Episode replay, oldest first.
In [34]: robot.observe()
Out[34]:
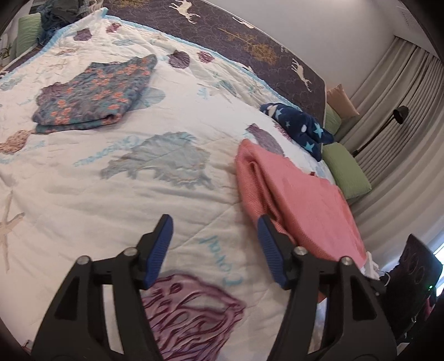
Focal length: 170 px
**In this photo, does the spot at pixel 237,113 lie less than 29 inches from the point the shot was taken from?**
Yes.

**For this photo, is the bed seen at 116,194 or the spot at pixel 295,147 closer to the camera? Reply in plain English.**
The bed seen at 116,194 is nearer.

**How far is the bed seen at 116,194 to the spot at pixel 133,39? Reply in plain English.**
That's roughly 32.2 inches.

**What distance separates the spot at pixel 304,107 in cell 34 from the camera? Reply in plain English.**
40.2 inches.

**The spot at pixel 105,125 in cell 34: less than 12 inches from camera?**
Yes.

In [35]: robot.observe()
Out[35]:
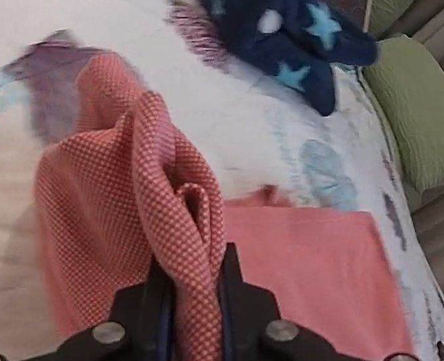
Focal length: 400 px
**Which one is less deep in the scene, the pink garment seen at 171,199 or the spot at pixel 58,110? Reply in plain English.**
The closer one is the pink garment seen at 171,199.

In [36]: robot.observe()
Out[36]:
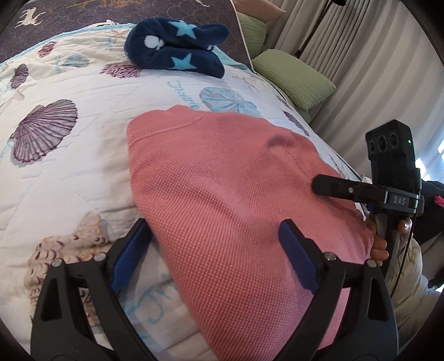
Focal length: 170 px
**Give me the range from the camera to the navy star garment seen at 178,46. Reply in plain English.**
Roughly 9.6 inches.

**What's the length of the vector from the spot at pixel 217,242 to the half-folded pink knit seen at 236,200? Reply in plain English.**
1.3 inches or so.

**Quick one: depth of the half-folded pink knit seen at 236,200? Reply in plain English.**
About 4.1 inches from the camera.

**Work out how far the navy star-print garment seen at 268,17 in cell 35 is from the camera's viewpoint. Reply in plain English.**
Maybe 15.0 inches.

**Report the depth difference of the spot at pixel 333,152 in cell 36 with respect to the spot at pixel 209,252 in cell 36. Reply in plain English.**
17.3 inches.

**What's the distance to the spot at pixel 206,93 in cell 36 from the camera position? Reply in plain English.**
About 9.7 inches.

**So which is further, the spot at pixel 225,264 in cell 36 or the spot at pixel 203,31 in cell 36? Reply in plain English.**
The farther one is the spot at pixel 203,31 in cell 36.

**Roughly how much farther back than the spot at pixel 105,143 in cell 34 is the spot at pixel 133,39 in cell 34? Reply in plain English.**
The spot at pixel 133,39 in cell 34 sits 14.0 inches further back.

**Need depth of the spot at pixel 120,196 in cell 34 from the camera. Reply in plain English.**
About 5.6 inches from the camera.

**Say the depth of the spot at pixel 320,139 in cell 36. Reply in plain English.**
The spot at pixel 320,139 in cell 36 sits about 20.6 inches away.

